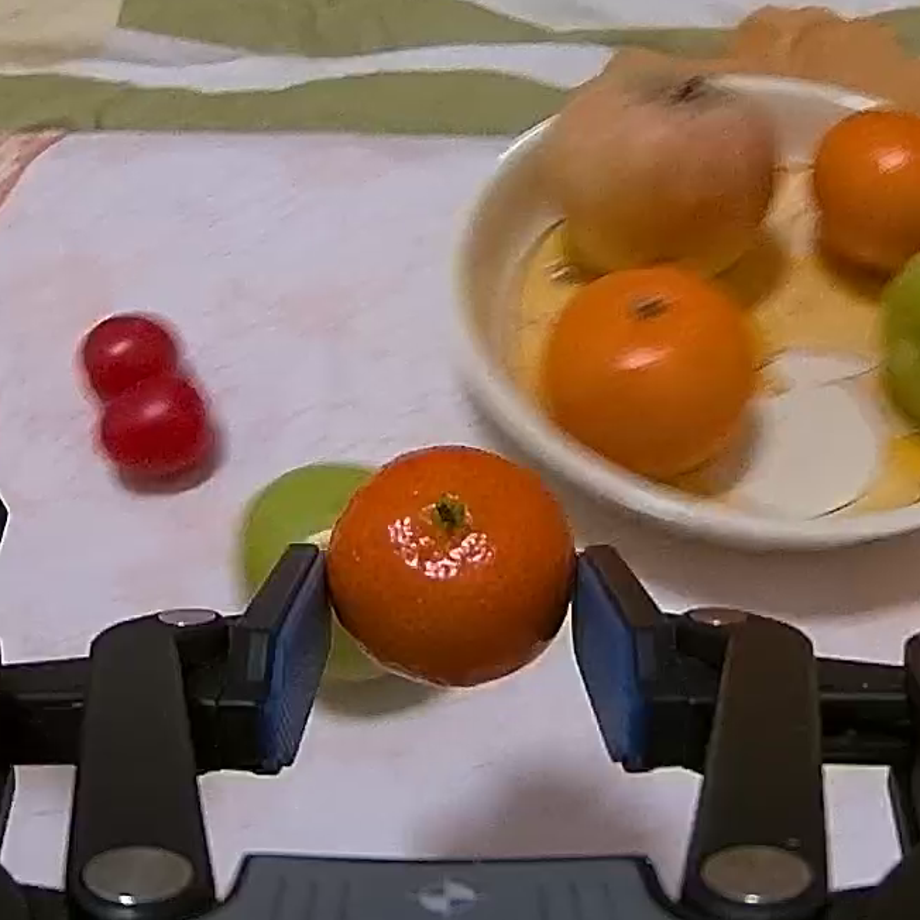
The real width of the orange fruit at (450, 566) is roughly 3.2 centimeters.
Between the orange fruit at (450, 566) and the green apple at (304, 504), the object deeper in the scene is the green apple.
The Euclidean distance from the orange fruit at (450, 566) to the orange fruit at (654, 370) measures 13.9 centimeters.
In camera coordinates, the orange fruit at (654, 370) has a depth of 25.7 centimeters.
